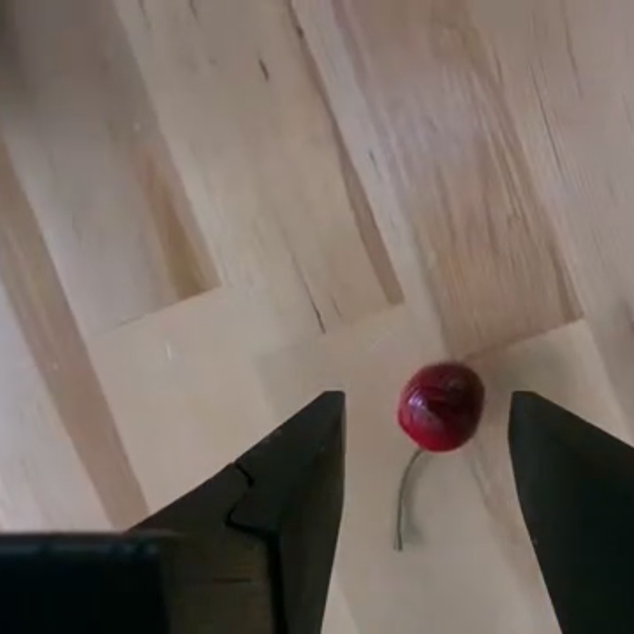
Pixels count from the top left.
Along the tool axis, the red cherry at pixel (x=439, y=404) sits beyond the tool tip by 3 centimetres.
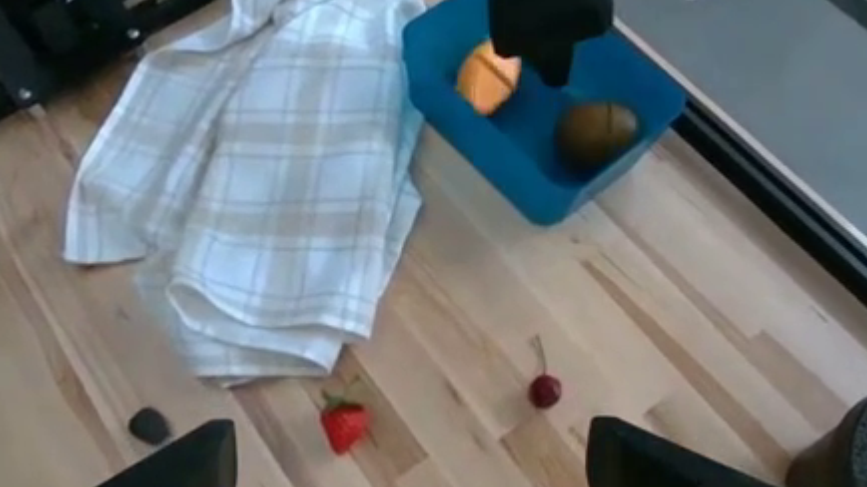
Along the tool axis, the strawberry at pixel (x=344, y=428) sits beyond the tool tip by 28 centimetres.
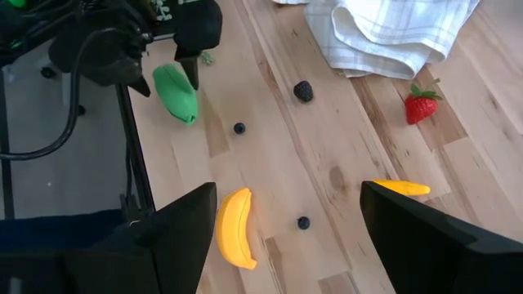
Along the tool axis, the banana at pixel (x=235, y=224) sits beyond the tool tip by 17 centimetres.
